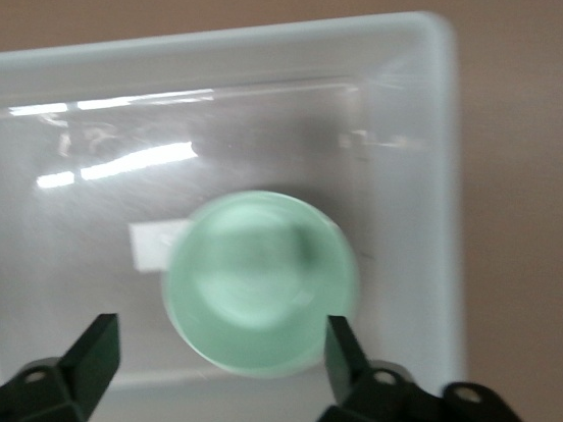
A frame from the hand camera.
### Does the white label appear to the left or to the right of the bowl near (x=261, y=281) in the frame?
Left

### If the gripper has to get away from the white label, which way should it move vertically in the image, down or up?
Down

